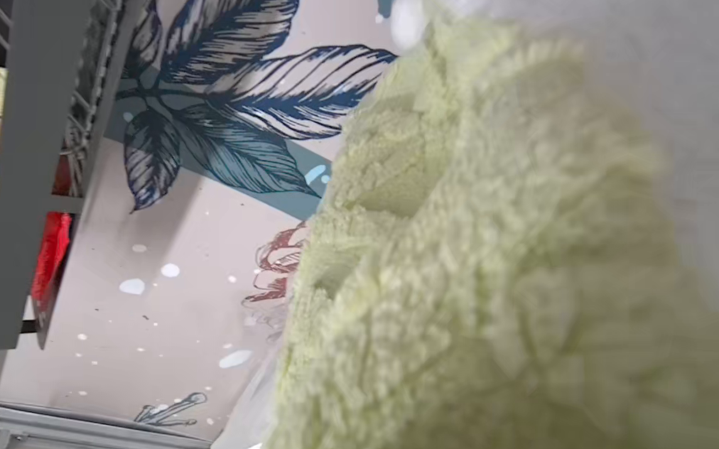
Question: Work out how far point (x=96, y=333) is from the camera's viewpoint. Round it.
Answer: 0.65 m

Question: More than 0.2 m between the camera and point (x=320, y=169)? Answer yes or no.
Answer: yes

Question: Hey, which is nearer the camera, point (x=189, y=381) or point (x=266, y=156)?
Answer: point (x=266, y=156)

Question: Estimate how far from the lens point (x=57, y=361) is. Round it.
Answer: 0.67 m

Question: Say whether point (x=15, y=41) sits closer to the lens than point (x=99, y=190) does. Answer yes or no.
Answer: yes

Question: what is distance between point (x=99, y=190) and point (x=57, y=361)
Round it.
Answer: 0.33 m

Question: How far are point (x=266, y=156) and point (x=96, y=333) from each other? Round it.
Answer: 0.38 m

